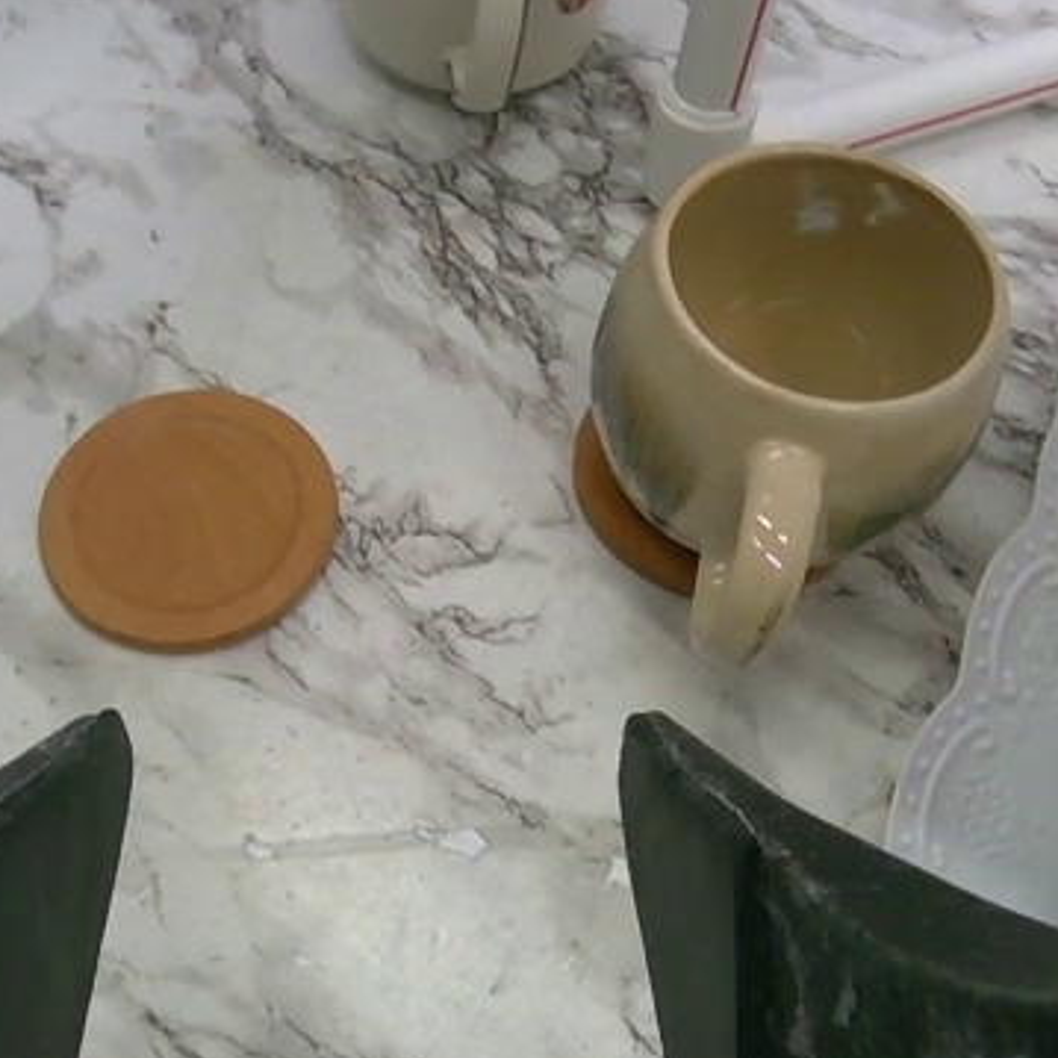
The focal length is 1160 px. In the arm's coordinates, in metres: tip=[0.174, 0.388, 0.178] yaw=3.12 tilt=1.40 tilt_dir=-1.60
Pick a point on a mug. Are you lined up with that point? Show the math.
Mug: at (800, 346)
Spot straight below the gripper: (397, 1001)
Offset right in the picture ~ 0.116 m
Offset up in the picture ~ 0.167 m
Picture right, in the arm's axes = (cos(yaw), sin(yaw)) = (cos(3.12), sin(3.12)) = (-1.000, 0.022)
Picture up, in the arm's axes = (-sin(yaw), cos(yaw)) = (-0.022, -1.000)
Move = offset right * picture right + offset up * picture up = 0.116 * (-1.000, 0.022) + 0.167 * (-0.022, -1.000) = (-0.120, -0.164) m
Goal = tip + move = (0.174, 0.388) + (-0.120, -0.164) = (0.054, 0.224) m
Length of the move = sqrt((-0.120)**2 + (-0.164)**2) = 0.203 m
Lined up (within 0.02 m)? 0.203 >= 0.02, so no
